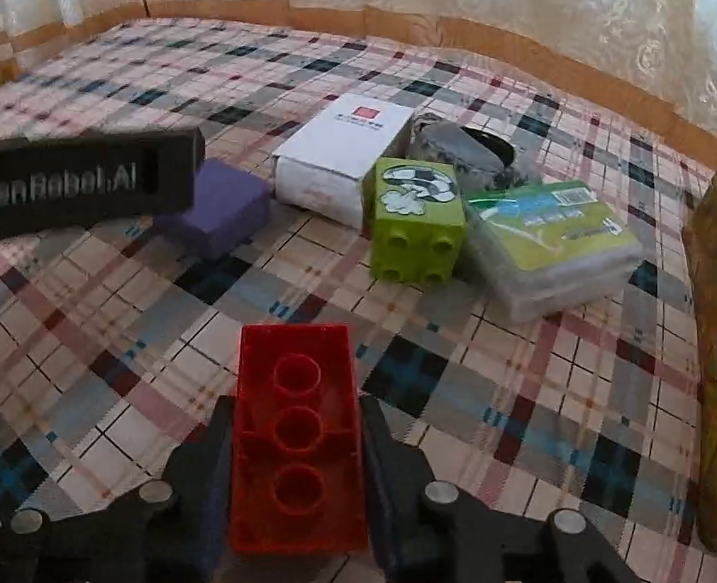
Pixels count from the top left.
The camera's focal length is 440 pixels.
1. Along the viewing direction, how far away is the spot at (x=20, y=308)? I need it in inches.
5.6
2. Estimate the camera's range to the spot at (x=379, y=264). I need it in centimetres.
15.8
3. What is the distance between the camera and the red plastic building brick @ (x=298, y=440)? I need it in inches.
4.2
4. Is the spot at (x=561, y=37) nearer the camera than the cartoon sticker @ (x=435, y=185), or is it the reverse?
cartoon sticker @ (x=435, y=185)
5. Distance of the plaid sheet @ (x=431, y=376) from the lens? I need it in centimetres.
14.2
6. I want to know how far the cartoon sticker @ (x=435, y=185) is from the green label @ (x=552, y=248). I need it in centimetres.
4.9
